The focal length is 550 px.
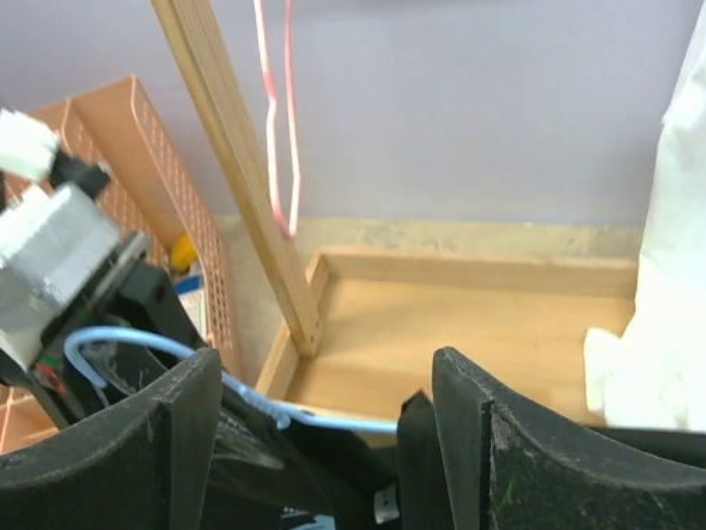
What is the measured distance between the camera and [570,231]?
70.8 centimetres

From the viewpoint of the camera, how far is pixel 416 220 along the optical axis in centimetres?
77.8

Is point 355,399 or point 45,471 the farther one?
point 355,399

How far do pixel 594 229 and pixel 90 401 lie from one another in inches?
25.20

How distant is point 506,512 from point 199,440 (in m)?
0.067

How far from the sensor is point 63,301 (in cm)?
17.1

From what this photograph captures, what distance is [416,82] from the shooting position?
63.6 cm

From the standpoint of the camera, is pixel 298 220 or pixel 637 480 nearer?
pixel 637 480

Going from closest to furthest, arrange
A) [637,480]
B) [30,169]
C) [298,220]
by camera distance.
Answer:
1. [637,480]
2. [30,169]
3. [298,220]

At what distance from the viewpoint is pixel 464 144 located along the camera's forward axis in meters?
0.678

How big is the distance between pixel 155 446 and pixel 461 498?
2.58 inches

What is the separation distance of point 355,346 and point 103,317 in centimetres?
45.0

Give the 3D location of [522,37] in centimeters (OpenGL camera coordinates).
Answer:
(16.9, 22.7, -57.2)

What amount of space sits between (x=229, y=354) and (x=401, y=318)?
8.14 inches

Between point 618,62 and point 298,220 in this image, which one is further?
point 298,220

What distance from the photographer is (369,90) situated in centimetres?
65.9

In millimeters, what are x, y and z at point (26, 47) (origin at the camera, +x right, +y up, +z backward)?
(-441, 294, -738)

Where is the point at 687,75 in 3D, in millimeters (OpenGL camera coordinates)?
(296, 168, -509)

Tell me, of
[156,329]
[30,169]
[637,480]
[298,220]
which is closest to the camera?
[637,480]

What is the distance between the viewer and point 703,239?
20.60 inches

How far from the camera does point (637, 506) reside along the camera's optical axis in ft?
0.165

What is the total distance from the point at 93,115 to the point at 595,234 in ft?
2.038

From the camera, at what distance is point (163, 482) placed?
9.4 centimetres
